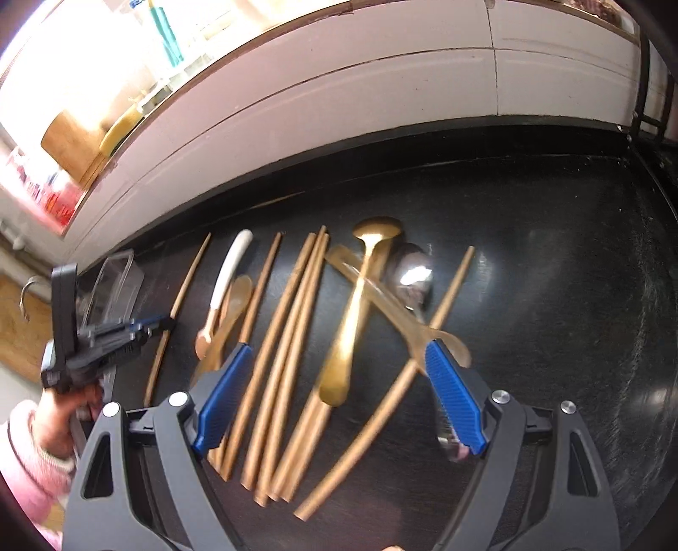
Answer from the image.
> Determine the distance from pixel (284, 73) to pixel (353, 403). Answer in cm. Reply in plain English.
Pixel (353, 403) lies at a distance from pixel (284, 73) of about 26.9 cm.
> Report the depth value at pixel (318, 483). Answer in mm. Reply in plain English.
The depth of pixel (318, 483) is 140 mm.
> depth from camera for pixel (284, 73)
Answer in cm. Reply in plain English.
The depth of pixel (284, 73) is 17.0 cm.
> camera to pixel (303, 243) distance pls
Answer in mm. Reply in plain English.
The range from the camera to pixel (303, 243) is 244 mm.
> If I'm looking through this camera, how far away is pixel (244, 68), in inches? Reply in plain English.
The estimated depth of pixel (244, 68) from the camera is 6.3 in.
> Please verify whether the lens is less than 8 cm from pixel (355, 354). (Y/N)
N
